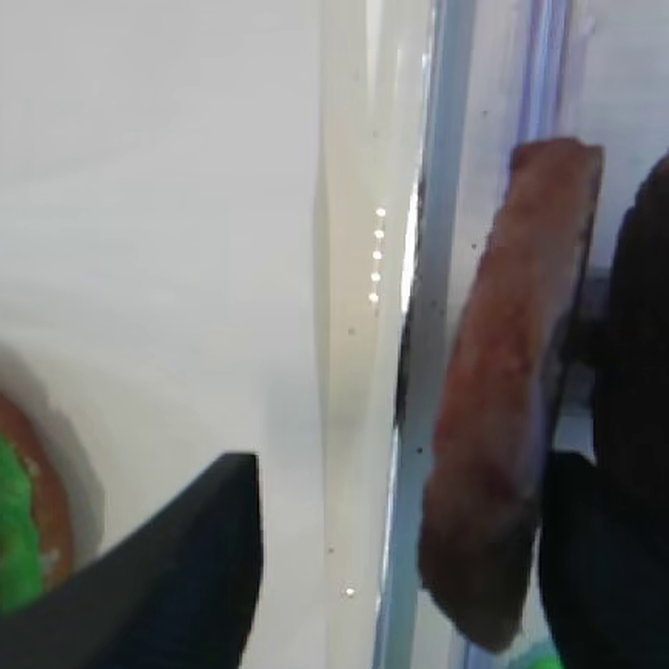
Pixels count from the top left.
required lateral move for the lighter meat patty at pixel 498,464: right
